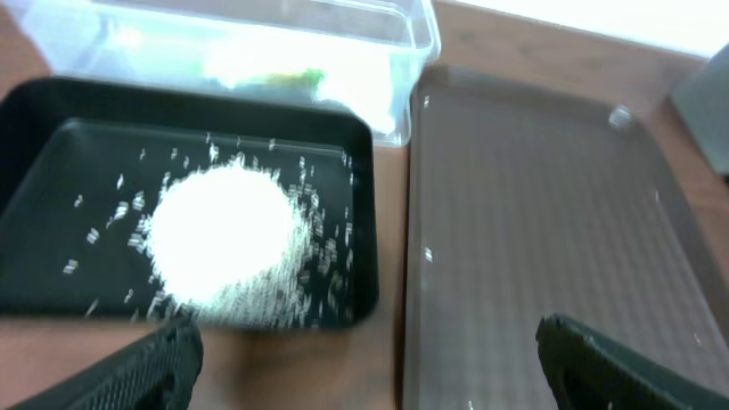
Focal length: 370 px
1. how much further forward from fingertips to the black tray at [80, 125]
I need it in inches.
9.3
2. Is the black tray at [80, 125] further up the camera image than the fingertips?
yes
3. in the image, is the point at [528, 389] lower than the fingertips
yes
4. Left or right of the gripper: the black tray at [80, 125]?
left
